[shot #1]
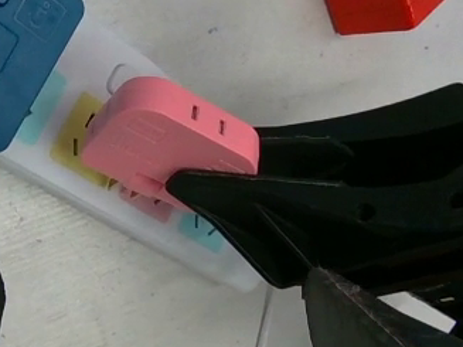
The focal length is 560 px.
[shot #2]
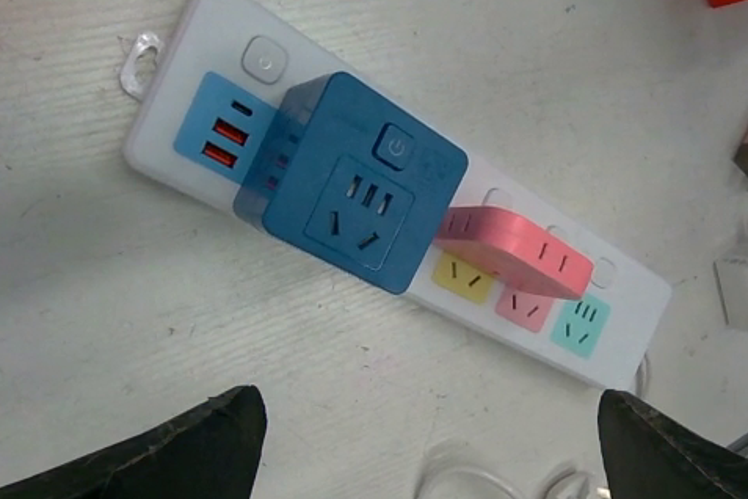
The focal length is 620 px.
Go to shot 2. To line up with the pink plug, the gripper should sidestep right.
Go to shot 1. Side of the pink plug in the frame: left.
